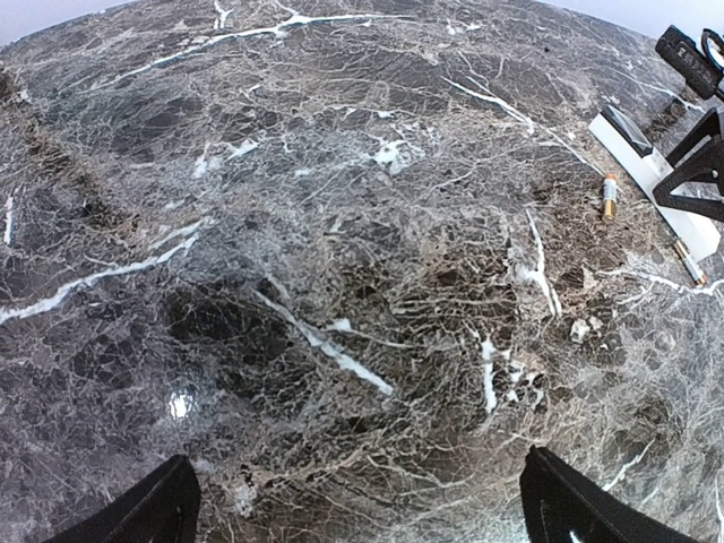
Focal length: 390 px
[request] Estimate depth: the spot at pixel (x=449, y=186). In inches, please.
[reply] 9.1
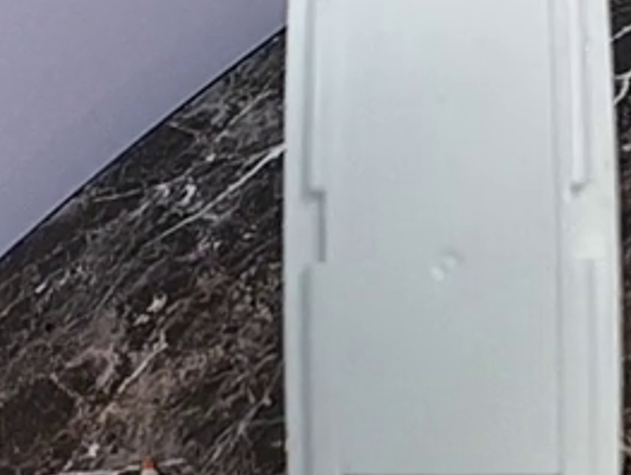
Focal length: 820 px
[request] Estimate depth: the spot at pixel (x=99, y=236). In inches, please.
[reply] 23.5
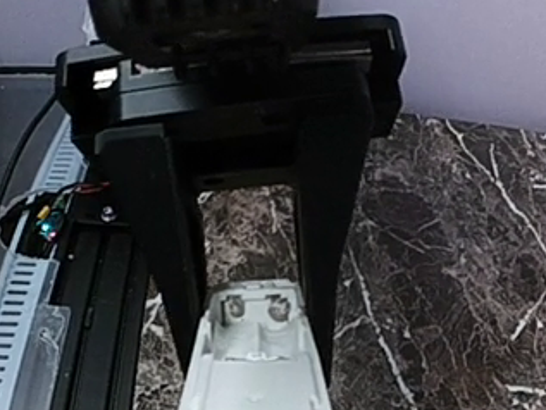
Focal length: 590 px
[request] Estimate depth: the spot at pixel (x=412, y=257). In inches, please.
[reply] 21.8
